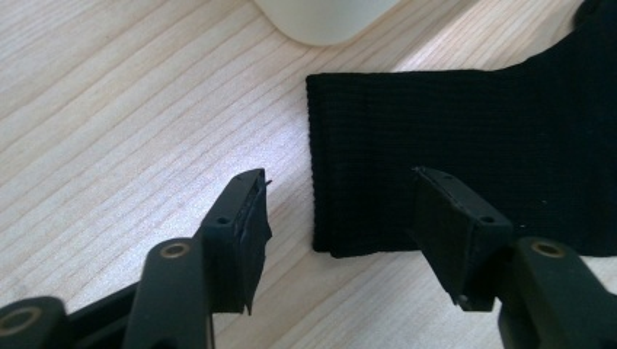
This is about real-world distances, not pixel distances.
What's the straight distance from pixel (411, 25) over to pixel (368, 202)? Round it. Answer: 9 cm
How far away from the viewer does pixel (411, 25) sit? Round it. Answer: 15 cm
What distance separates pixel (416, 140) from the camera? Round it. Answer: 13 cm
What's the camera's distance to pixel (368, 202)? Round it. Answer: 13 cm
I'd like the distance from the camera to pixel (389, 291). Round it. Answer: 13 cm
